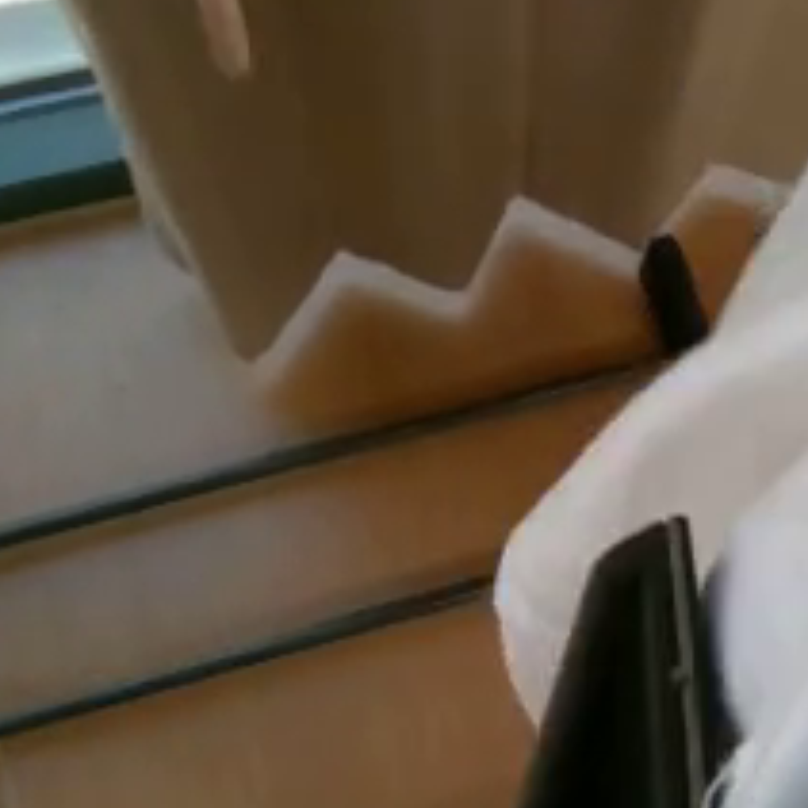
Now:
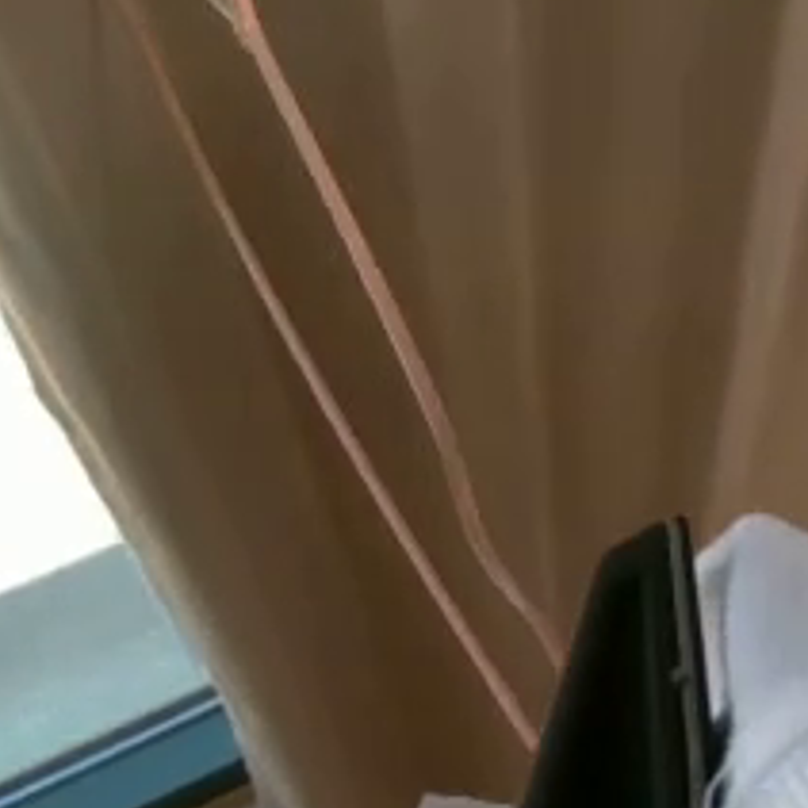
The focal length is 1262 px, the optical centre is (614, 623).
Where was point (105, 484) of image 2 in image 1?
out of view
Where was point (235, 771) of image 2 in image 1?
[116, 175]
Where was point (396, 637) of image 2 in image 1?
[304, 6]
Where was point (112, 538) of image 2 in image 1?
out of view
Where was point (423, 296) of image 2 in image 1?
out of view
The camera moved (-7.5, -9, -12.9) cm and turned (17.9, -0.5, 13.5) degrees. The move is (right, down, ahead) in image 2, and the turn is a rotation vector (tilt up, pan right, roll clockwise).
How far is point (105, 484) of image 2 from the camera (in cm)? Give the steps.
Same point in image 1: out of view, so can't triangulate
Depth ~ 73.5 cm
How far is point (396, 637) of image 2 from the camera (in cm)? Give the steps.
Same point in image 1: (304, 6)
Lens distortion: small
Corrected for the turn = (304, 6) rotated by (-17.9, 0.5, -13.5) degrees = (261, 517)
Shift in x = 261 - 396 = -135 px
Pixels from centre = 261 - 614 = -353 px
Depth = (focal length * move right - pixels from centre * move ahead) / shift = (1262 * (-7.5) - (-353) * (-12.9)) / (-135) = (-9465 - 4553.7) / (-135) = -14018.7 / (-135) = 103.8 cm
